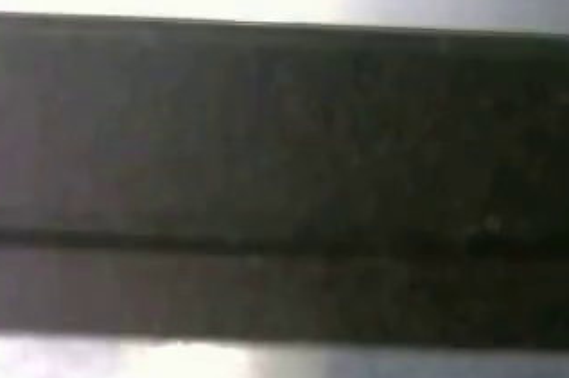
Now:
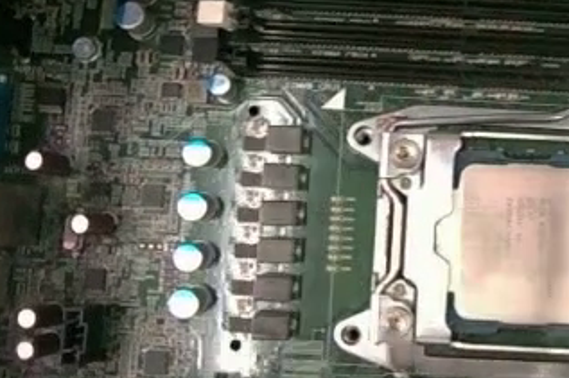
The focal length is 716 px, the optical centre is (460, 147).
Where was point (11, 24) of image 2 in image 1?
out of view
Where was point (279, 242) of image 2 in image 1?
out of view
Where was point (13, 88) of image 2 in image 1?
out of view
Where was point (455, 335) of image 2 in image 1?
out of view
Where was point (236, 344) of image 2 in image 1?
out of view
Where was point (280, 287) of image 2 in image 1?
out of view
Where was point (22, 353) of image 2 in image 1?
out of view
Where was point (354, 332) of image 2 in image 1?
out of view
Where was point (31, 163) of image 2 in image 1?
out of view
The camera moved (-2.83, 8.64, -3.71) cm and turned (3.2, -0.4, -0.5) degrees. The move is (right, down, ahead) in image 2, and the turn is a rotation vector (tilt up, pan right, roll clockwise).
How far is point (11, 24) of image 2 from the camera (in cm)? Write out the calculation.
In image 1: out of view, so can't triangulate
Estimated depth ≈ 19.7 cm
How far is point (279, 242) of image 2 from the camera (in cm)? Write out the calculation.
In image 1: out of view, so can't triangulate
Estimated depth ≈ 19.4 cm
